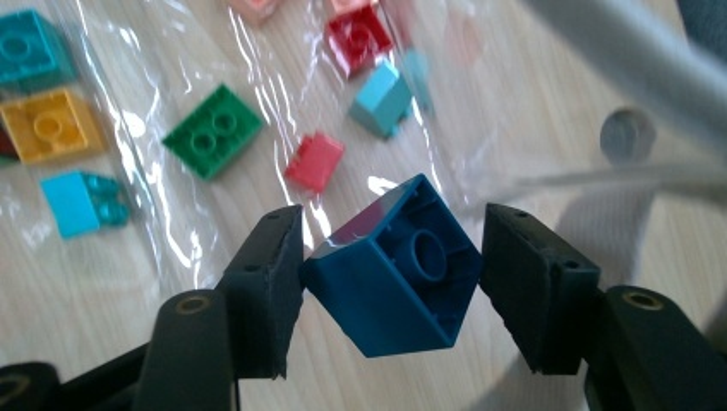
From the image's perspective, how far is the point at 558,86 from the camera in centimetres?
27.7

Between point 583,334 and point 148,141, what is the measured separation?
236mm

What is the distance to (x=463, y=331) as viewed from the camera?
259mm

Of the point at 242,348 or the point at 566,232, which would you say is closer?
the point at 242,348

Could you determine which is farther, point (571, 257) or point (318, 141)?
point (318, 141)

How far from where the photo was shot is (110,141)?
0.712ft

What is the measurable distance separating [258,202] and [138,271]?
0.080 m

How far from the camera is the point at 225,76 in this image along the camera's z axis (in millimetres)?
230

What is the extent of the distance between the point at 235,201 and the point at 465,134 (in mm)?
161

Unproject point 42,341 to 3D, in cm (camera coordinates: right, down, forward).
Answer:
(-18.1, 7.7, 20.9)

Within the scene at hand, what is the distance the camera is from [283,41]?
237mm

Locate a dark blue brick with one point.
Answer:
[395,266]

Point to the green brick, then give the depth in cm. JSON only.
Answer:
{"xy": [213, 131], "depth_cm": 20.9}

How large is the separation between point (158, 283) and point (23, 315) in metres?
0.071

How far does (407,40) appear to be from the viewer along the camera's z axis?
0.254 meters

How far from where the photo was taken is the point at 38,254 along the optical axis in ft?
0.688

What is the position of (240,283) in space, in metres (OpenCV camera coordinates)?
(-0.022, 0.014, 0.068)

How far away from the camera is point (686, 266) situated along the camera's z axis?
0.298 m

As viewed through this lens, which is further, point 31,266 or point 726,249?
point 726,249
